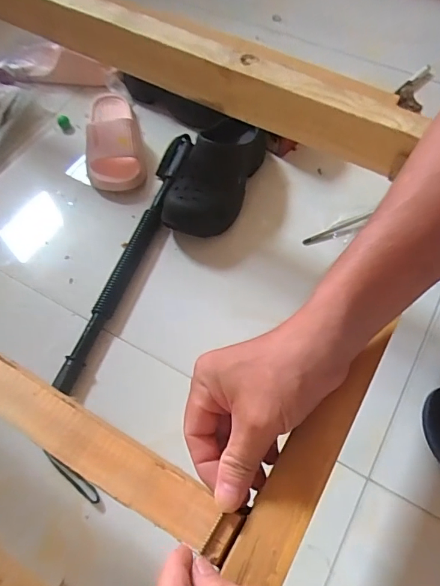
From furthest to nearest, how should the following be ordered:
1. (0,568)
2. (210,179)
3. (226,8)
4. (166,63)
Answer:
(226,8) > (210,179) > (166,63) > (0,568)

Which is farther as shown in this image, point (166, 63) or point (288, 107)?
point (166, 63)

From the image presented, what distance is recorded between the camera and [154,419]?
577mm

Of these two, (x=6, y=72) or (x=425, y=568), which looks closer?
(x=425, y=568)

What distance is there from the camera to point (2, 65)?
2.855 ft

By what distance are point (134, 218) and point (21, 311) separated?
0.236 meters

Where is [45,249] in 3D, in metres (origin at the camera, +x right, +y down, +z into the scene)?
(-0.292, -0.072, 0.719)

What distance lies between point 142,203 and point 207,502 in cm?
56.0

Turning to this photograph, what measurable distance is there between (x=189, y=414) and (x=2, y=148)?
70.2 centimetres

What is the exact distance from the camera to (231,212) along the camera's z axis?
69.8cm

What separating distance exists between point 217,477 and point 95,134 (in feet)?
2.124

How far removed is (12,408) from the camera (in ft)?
1.041

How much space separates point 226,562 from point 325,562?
29.4 cm

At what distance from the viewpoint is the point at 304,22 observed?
96.3 centimetres

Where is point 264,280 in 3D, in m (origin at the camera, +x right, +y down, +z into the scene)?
(0.071, -0.019, 0.679)

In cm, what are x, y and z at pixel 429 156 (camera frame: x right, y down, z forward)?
(13.7, -8.9, 28.2)

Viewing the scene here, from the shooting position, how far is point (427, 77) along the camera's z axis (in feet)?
2.860

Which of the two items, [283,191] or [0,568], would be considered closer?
[0,568]

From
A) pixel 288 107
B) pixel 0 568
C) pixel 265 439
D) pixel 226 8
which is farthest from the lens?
pixel 226 8

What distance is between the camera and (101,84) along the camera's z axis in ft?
2.895

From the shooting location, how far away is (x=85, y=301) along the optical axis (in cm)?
66.0

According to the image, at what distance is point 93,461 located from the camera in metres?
0.299

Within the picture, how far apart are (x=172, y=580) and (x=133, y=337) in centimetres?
42.5
